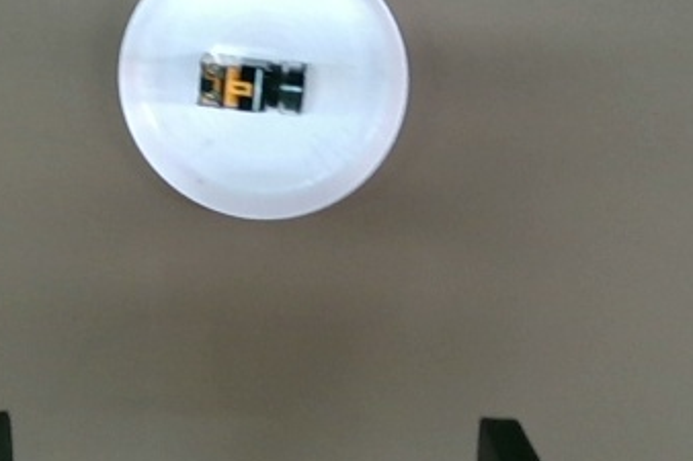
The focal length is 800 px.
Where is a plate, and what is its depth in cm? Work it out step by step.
Pixel: (257, 185)
Edge pixels: (117, 78), (409, 78)
Apparent span = 409 - 117 = 292 px
Physical span ≈ 18.7 cm
Depth = focal length × physical span / apparent span = 800 × 18.7 / 292 = 51.2 cm
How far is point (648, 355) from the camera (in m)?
0.577
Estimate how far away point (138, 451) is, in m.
0.595
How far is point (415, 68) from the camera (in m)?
0.527
